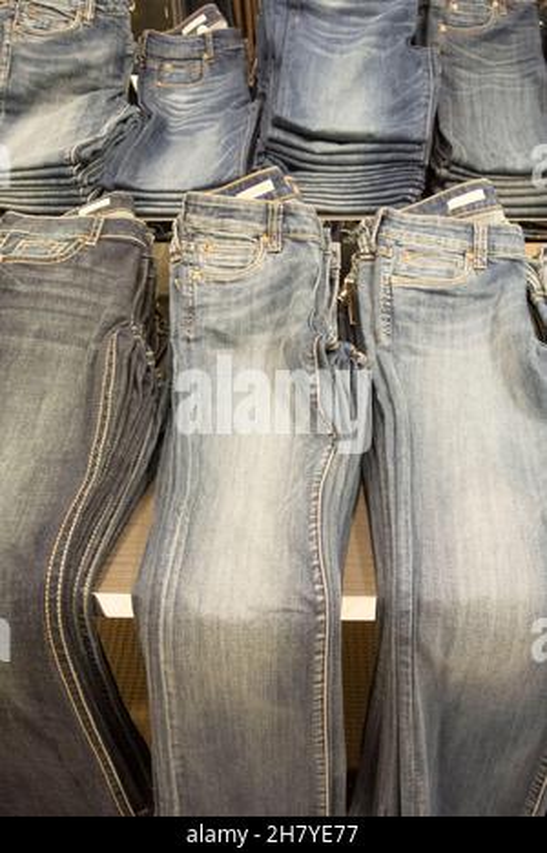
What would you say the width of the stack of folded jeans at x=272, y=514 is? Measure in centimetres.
19.4 cm
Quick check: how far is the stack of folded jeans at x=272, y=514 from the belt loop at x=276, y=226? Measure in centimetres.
33.6 cm
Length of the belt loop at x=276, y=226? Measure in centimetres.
5.6 cm
